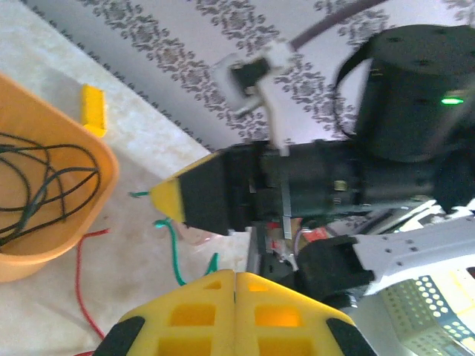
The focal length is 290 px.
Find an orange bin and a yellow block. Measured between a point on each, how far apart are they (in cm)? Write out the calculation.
Orange bin: pixel (27, 116), depth ≈ 29.9 cm
Yellow block: pixel (93, 103), depth ≈ 41.9 cm
Difference in the image plane ≈ 4.7 cm
Depth difference = 41.9 - 29.9 = 12.0 cm
Total distance = sqrt(difference in the image plane^2 + depth difference^2) = sqrt(4.7^2 + 12.0^2) = 12.9 cm
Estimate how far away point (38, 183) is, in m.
0.30
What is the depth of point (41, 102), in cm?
29.1
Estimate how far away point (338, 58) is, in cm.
52.2
